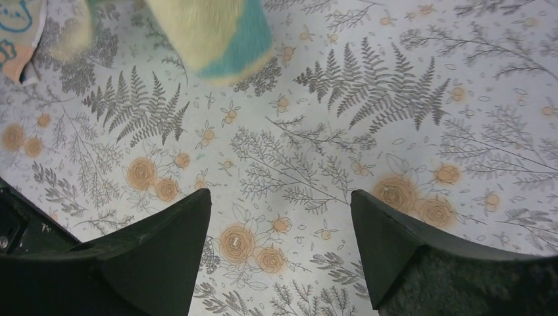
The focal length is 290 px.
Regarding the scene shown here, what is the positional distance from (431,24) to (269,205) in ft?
0.840

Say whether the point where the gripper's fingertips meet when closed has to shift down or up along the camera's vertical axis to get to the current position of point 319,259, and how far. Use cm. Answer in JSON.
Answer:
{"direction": "down", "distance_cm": 8.3}

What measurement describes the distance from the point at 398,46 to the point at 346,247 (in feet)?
0.715

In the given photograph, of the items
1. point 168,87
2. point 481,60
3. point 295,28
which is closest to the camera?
point 481,60

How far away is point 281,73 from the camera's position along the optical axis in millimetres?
324

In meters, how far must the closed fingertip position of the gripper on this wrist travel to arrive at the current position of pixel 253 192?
0.170

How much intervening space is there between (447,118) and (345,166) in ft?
0.366

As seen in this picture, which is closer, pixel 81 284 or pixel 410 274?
pixel 81 284

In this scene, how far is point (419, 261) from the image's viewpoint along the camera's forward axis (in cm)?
7.6

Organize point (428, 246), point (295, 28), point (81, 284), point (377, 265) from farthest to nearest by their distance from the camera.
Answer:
1. point (295, 28)
2. point (377, 265)
3. point (428, 246)
4. point (81, 284)

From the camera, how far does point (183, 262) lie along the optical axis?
4.30 inches

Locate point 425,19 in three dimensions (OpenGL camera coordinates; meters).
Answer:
(0.152, 0.150, -0.298)

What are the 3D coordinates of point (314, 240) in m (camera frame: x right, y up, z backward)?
(0.034, -0.082, -0.297)

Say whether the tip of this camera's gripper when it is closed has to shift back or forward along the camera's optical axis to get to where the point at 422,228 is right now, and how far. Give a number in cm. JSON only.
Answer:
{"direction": "back", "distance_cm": 5.8}

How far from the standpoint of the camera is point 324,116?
1.013 feet

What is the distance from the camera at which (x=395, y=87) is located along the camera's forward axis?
297 mm

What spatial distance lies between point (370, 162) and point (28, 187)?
44.4cm

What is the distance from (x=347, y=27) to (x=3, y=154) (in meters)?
0.489

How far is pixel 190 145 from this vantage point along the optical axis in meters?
0.338

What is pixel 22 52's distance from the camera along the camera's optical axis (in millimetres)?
397

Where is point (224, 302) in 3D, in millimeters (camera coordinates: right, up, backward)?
(-63, -154, -309)

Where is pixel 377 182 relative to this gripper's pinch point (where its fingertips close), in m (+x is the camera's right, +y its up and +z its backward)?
(0.098, -0.004, -0.140)

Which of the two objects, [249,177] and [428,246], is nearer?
[428,246]

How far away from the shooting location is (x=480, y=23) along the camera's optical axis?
0.940ft

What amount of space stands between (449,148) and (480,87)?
2.69 inches

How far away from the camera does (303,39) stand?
0.323 meters
